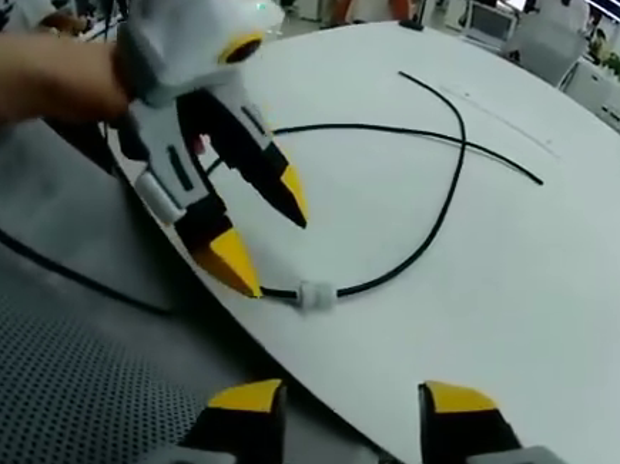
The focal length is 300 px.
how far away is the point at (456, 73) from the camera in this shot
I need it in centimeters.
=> around 60.6 centimetres
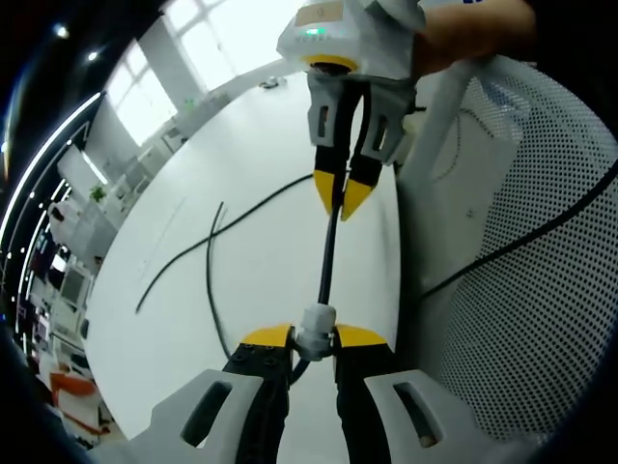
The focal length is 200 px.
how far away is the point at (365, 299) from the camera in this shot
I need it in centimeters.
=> around 21.7 centimetres
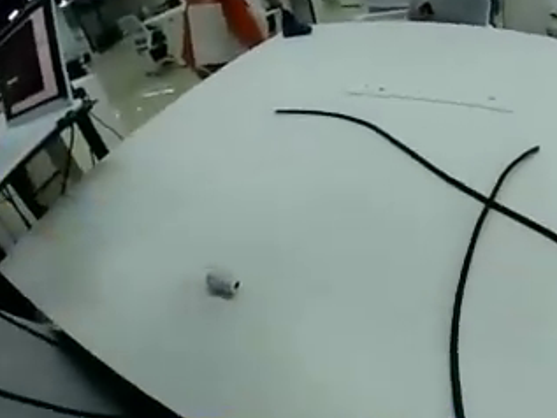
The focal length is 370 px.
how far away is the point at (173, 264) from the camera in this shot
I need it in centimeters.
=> around 40.8 centimetres
